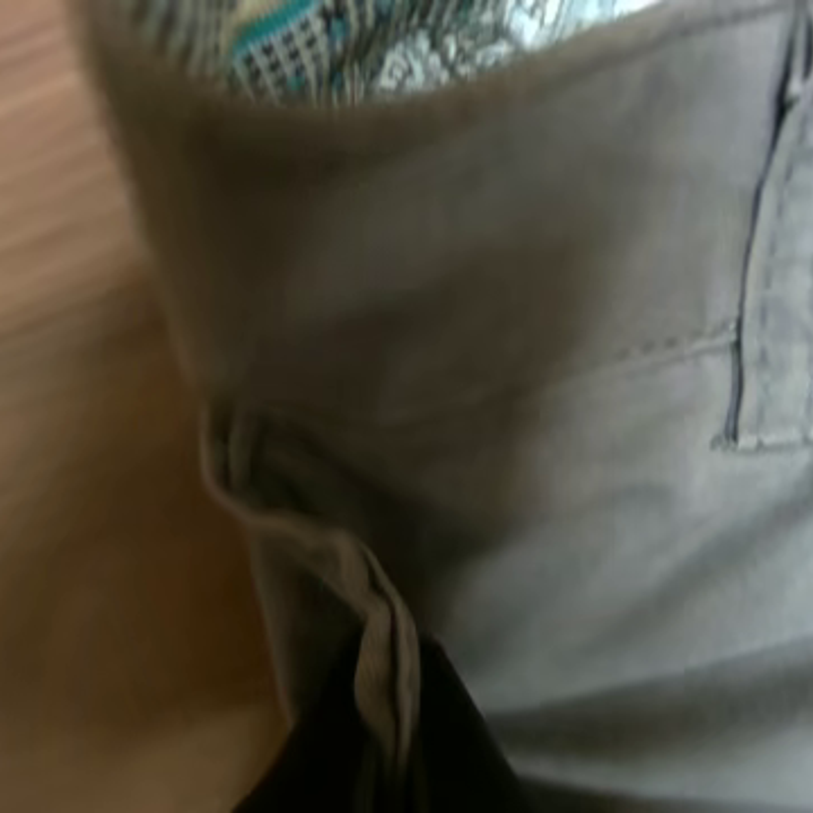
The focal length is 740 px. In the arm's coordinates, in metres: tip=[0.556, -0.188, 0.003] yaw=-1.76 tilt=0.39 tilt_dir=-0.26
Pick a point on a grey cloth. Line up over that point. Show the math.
Grey cloth: at (644, 312)
Where the gripper would land: (390, 659)
Error right in the picture: about 0.032 m
Error up in the picture: about 0.046 m
Picture right, in the arm's axes = (cos(yaw), sin(yaw)) = (cos(-1.76), sin(-1.76)) = (-0.188, -0.982)
Picture up, in the arm's axes = (-sin(yaw), cos(yaw)) = (0.982, -0.188)
Move = error right * picture right + error up * picture up = 0.032 * (-0.188, -0.982) + 0.046 * (0.982, -0.188) = (0.039, -0.040) m
Goal = tip + move = (0.556, -0.188) + (0.039, -0.040) = (0.595, -0.228) m
Distance to move = sqrt(0.039^2 + (-0.040)^2) = 0.056 m
Already lined up (within 0.02 m)? 0.056 >= 0.02, so no
